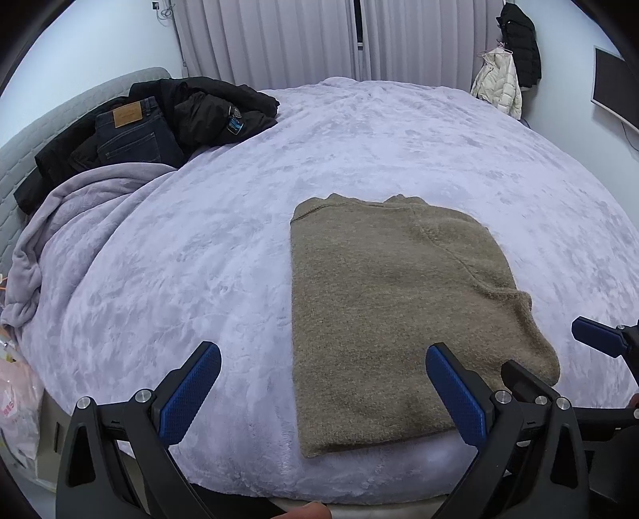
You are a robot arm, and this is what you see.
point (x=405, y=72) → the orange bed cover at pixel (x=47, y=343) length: no orange bed cover in this image
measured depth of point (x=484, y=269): 0.182 m
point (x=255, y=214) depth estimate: 0.345 m
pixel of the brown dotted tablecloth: can't see any brown dotted tablecloth
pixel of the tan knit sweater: (x=391, y=304)
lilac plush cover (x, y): (x=360, y=140)
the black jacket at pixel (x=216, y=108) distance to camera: 0.506 m
